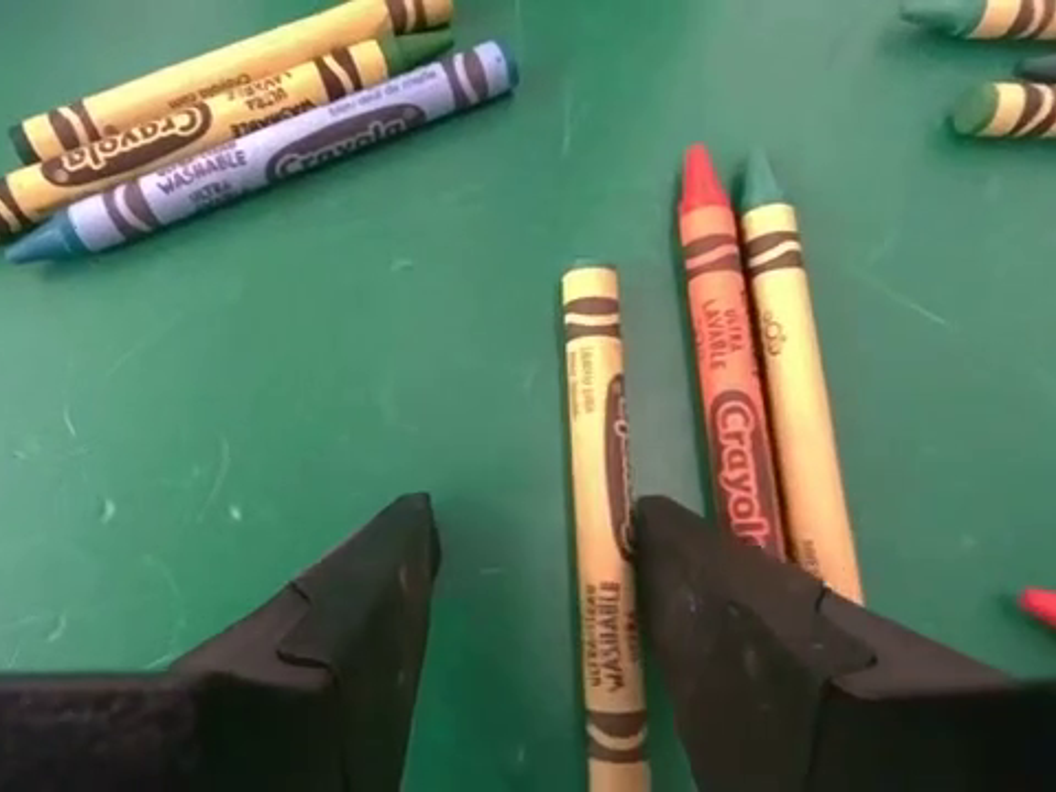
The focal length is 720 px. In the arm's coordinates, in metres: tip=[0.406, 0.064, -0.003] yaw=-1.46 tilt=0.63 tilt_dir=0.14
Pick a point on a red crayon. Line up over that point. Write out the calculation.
Red crayon: at (724, 375)
Going straight down, the gripper lands at: (533, 527)
Offset right in the picture ~ 0.030 m
Offset up in the picture ~ 0.022 m
Picture right, in the arm's axes = (cos(yaw), sin(yaw)) = (cos(-1.46), sin(-1.46)) = (0.111, -0.994)
Picture up, in the arm's axes = (-sin(yaw), cos(yaw)) = (0.994, 0.111)
Move = offset right * picture right + offset up * picture up = 0.030 * (0.111, -0.994) + 0.022 * (0.994, 0.111) = (0.025, -0.027) m
Goal = tip + move = (0.406, 0.064) + (0.025, -0.027) = (0.431, 0.037) m
Length of the move = sqrt(0.025**2 + (-0.027)**2) = 0.037 m
Lined up already (within 0.02 m)? 0.037 >= 0.02, so no
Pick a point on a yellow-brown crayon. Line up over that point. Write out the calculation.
Yellow-brown crayon: at (595, 485)
Going straight down, the gripper lands at: (533, 527)
Offset right in the picture ~ 0.010 m
Offset up in the picture ~ 0.006 m
Picture right, in the arm's axes = (cos(yaw), sin(yaw)) = (cos(-1.46), sin(-1.46)) = (0.111, -0.994)
Picture up, in the arm's axes = (-sin(yaw), cos(yaw)) = (0.994, 0.111)
Move = offset right * picture right + offset up * picture up = 0.010 * (0.111, -0.994) + 0.006 * (0.994, 0.111) = (0.007, -0.009) m
Goal = tip + move = (0.406, 0.064) + (0.007, -0.009) = (0.413, 0.055) m
Length of the move = sqrt(0.007**2 + (-0.009)**2) = 0.011 m
Lined up already (within 0.02 m)? 0.011 < 0.02, so yes
